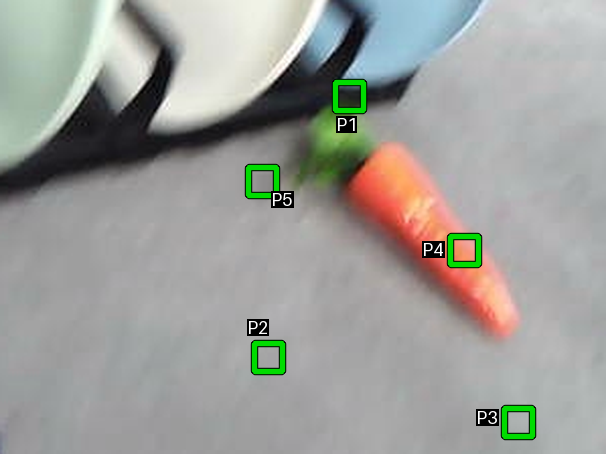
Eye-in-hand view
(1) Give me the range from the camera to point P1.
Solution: 26.0 inches
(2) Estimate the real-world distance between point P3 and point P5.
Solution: 8.5 inches
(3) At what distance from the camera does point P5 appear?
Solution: 23.0 inches
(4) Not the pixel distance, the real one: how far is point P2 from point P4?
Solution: 5.7 inches
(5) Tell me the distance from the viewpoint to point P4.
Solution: 21.7 inches
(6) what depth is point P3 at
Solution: 19.9 inches
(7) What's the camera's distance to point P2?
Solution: 19.0 inches
